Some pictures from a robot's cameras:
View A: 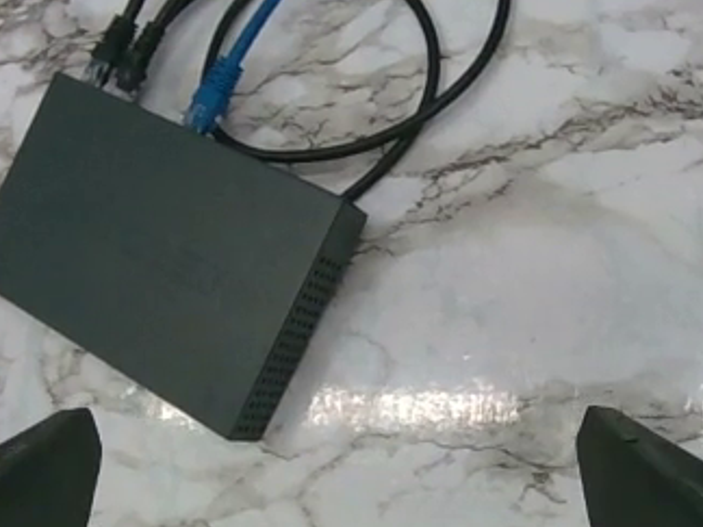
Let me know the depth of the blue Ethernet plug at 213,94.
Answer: 35.6 centimeters.
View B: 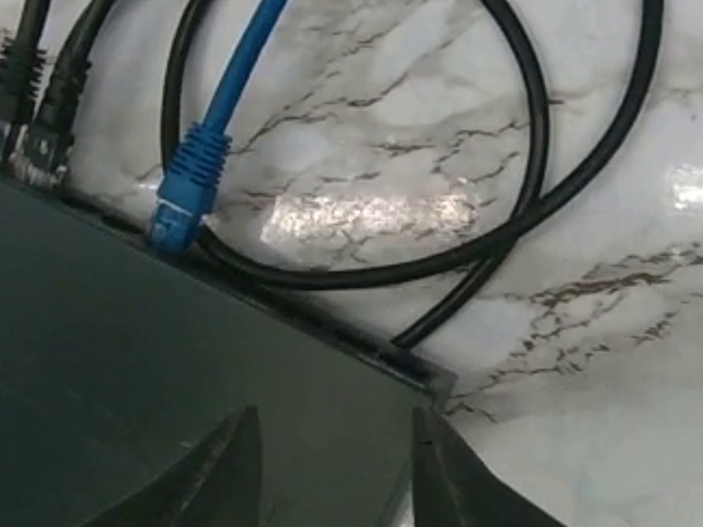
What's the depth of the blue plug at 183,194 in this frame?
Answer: 22.3 centimeters.
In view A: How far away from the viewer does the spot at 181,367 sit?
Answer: 32.5 centimeters.
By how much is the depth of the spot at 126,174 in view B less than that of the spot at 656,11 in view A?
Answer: 6.9 centimeters.
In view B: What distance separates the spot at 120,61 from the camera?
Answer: 25.6 centimeters.
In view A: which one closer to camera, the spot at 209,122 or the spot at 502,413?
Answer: The spot at 502,413.
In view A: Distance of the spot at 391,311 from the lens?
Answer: 33.0 centimeters.
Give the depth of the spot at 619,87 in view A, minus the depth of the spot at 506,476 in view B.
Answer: 9.9 centimeters.
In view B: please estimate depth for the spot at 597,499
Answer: 21.9 centimeters.
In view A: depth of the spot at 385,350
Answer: 32.6 centimeters.
